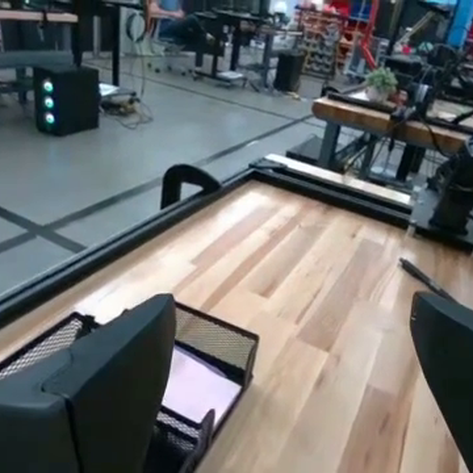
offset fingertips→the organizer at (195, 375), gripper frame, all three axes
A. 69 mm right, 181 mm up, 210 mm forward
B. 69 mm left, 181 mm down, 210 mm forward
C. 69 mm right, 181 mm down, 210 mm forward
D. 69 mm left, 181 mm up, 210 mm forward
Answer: B
